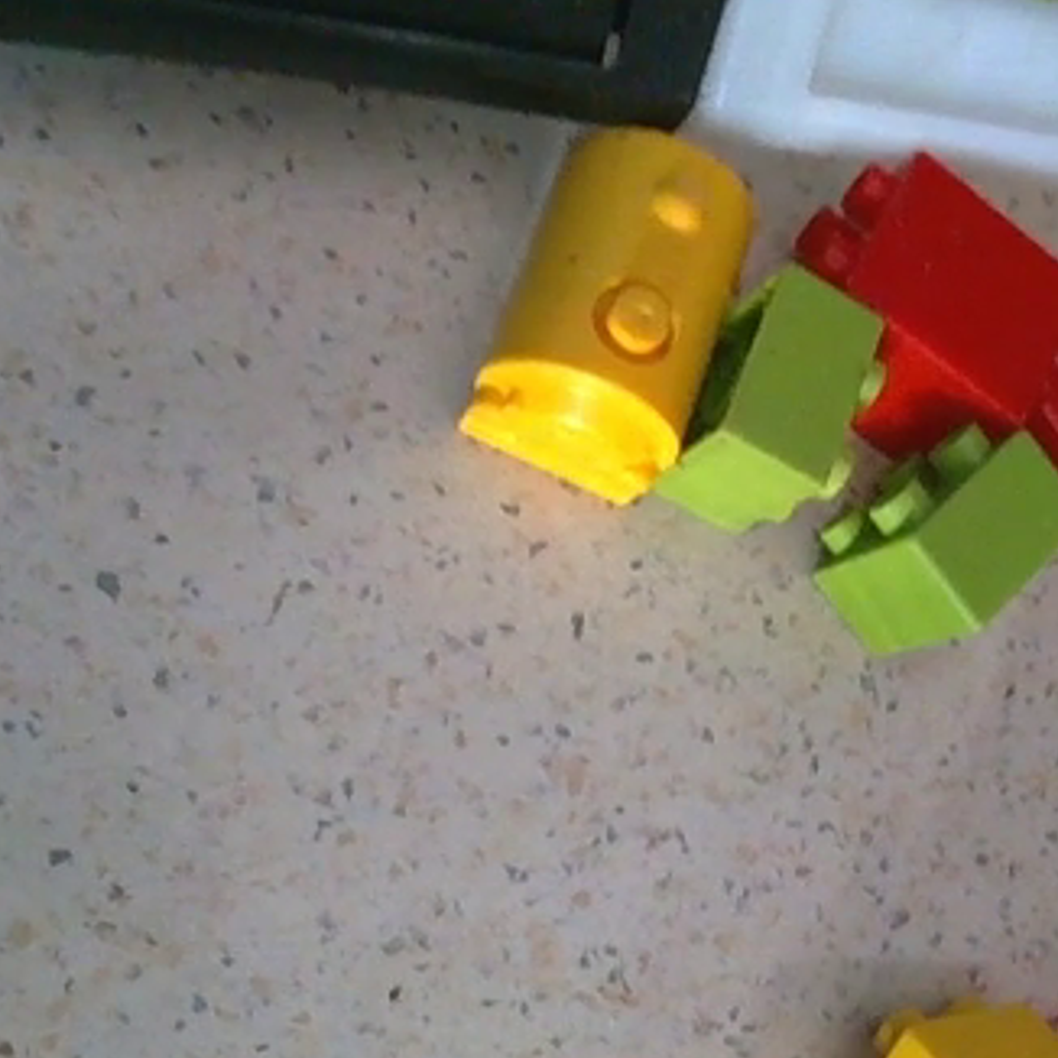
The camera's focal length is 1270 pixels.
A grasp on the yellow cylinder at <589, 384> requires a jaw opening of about 0.03 m.
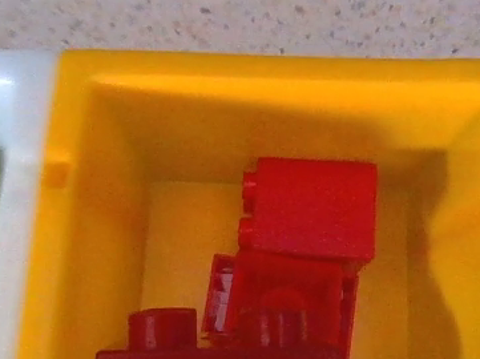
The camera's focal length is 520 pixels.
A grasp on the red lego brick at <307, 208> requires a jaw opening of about 0.04 m.
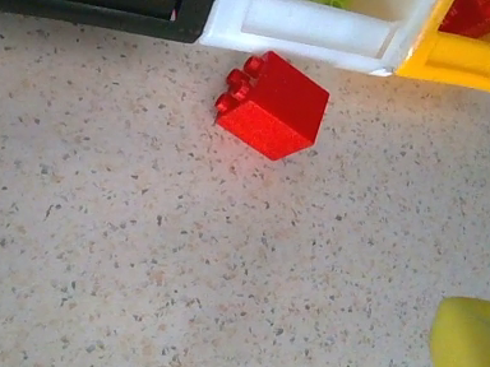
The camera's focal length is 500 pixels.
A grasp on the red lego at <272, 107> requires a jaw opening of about 0.05 m.
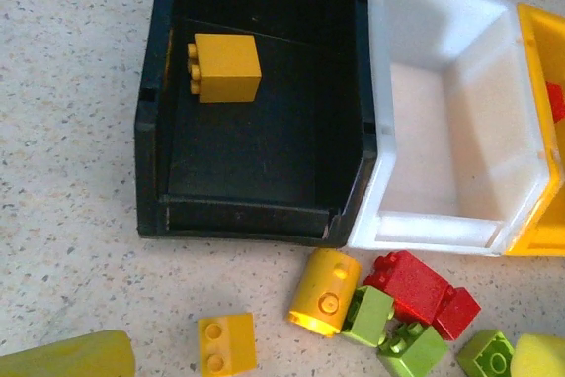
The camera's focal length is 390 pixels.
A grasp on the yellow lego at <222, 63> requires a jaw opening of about 0.04 m.
